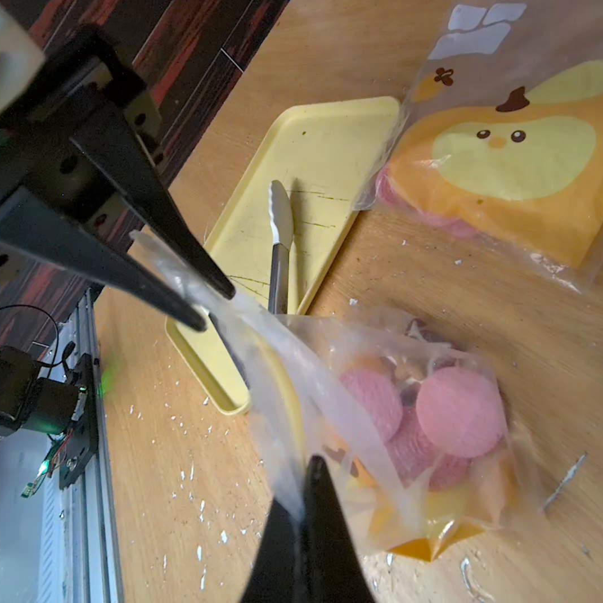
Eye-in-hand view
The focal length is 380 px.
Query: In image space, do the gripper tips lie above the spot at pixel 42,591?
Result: Yes.
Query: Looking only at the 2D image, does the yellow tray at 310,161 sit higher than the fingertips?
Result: Yes.
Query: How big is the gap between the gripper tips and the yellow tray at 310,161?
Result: About 35 centimeters straight-line.
